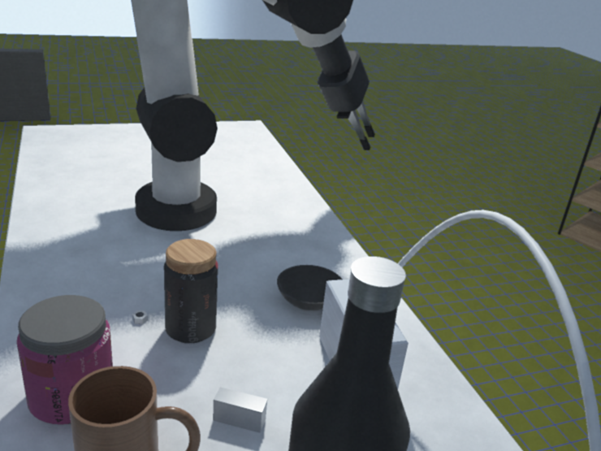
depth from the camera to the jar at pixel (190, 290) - 675 mm
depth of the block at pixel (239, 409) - 602 mm
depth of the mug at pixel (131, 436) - 480 mm
